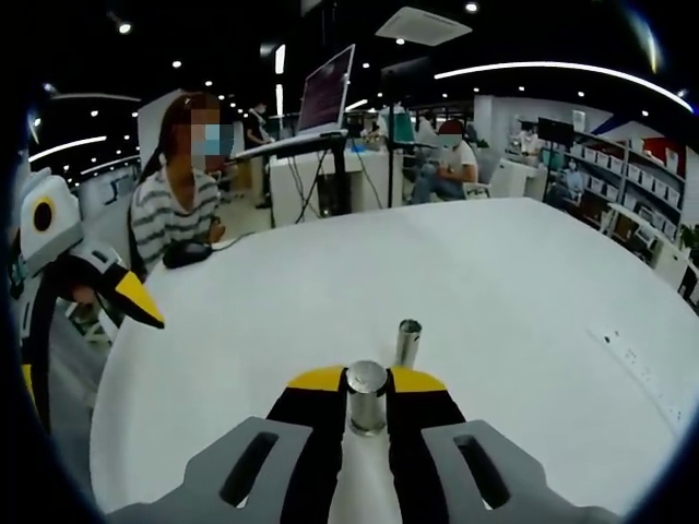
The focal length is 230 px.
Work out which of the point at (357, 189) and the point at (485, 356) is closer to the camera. the point at (485, 356)
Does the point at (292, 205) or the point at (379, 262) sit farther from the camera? the point at (292, 205)
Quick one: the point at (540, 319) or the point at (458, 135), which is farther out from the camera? the point at (458, 135)
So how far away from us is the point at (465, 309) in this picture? 8.9 inches
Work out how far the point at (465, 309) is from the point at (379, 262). 5.2 inches
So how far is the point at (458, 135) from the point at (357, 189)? 40.8 inches
